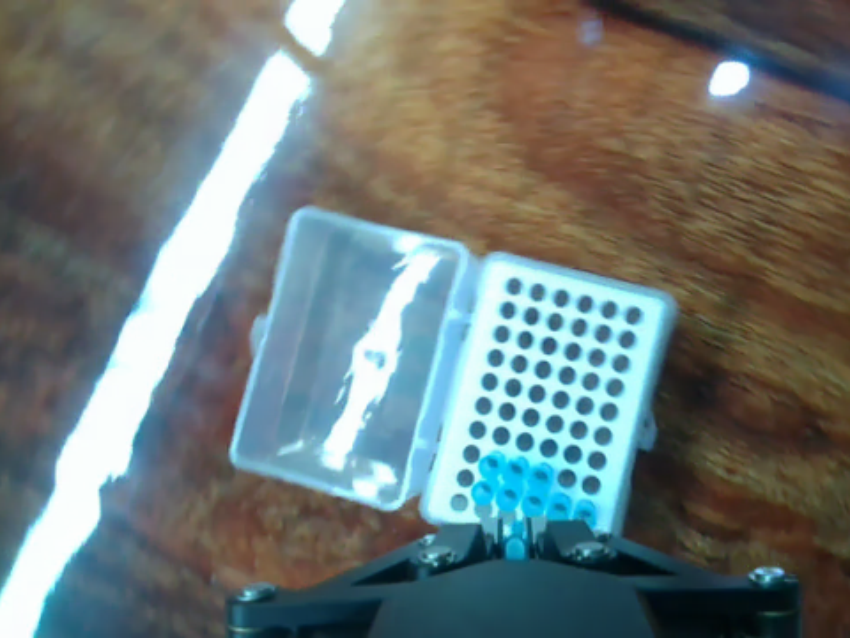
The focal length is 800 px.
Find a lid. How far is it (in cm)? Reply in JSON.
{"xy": [358, 351], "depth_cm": 40.2}
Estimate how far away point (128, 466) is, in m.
0.409
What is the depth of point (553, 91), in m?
0.402
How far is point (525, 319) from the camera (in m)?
0.343
